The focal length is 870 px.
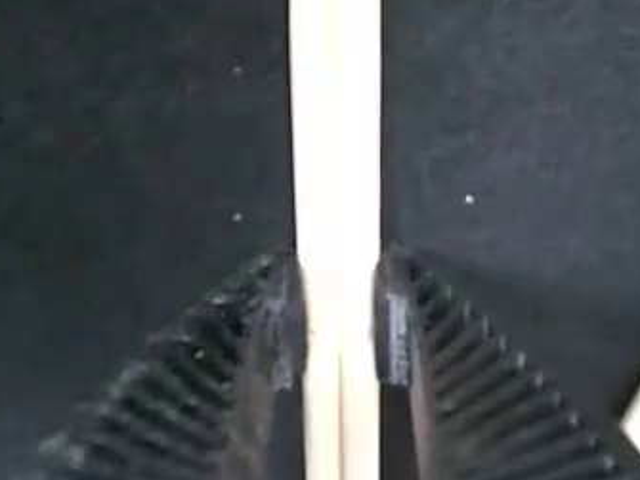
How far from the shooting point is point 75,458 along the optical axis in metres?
0.09

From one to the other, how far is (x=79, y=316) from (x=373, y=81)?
0.175ft

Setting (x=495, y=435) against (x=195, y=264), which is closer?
(x=495, y=435)

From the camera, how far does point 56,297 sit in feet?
0.41

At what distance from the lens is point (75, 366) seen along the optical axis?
130mm

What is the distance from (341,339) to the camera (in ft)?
0.41

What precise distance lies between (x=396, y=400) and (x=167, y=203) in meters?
0.04

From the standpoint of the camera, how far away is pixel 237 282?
12.0cm

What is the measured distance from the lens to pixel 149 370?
0.339 ft

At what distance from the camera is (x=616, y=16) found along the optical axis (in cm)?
10.4

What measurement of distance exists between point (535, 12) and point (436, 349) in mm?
43

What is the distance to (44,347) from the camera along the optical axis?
129 mm

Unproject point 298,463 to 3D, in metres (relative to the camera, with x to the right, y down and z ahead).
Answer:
(-0.003, 0.033, 0.133)

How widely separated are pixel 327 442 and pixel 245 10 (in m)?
0.06

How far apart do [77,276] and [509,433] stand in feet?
0.21

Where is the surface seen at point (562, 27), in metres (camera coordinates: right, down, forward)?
(0.030, -0.027, 0.105)

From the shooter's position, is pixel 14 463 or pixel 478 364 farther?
pixel 14 463

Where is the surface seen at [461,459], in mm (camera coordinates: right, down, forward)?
(15, 23, 92)

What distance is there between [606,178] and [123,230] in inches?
2.58

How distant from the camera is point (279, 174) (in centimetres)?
11.6
